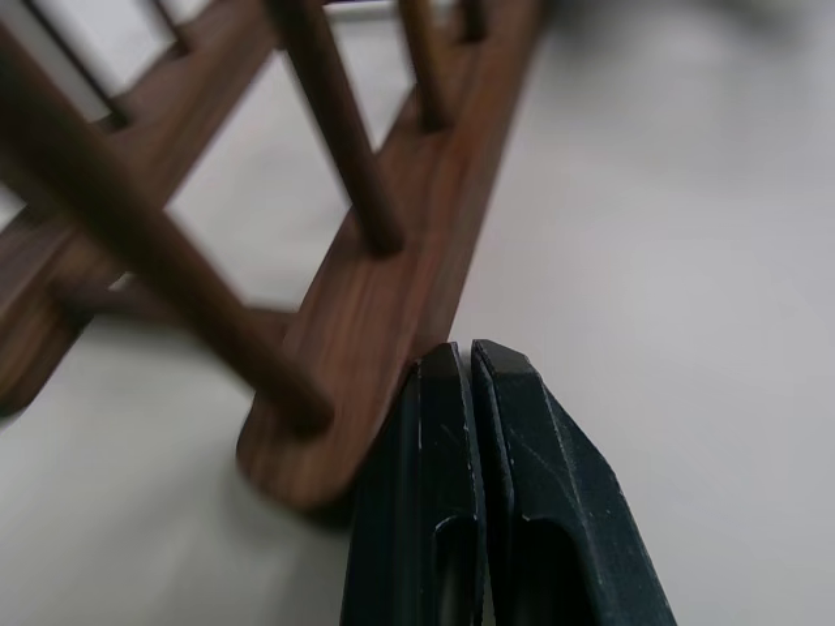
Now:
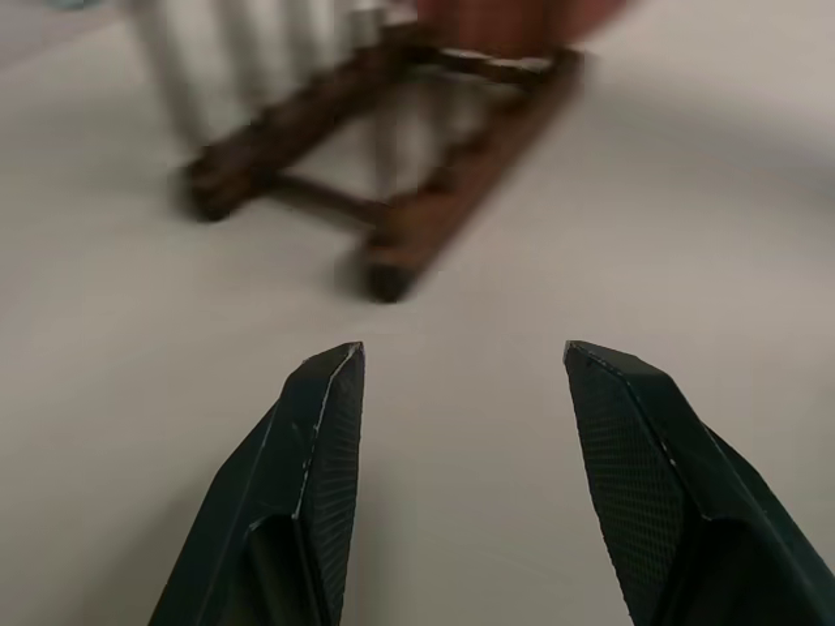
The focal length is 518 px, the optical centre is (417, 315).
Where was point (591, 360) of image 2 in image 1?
on the gripper
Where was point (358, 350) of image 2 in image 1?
on the gripper
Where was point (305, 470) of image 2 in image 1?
on the gripper
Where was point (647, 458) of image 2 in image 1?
on the gripper
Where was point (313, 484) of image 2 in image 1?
on the gripper
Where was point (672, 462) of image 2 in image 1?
on the gripper
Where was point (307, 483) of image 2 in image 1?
on the gripper
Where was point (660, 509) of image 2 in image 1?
on the gripper
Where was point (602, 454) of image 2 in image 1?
on the gripper
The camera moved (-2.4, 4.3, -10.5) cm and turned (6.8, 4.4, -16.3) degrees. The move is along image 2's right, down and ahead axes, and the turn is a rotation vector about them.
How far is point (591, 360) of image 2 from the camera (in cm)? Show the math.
Same point in image 1: it moves with the camera, so can't triangulate
Depth by eye ≈ 9.0 cm
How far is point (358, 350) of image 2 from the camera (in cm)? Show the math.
Same point in image 1: it moves with the camera, so can't triangulate
Depth by eye ≈ 9.7 cm
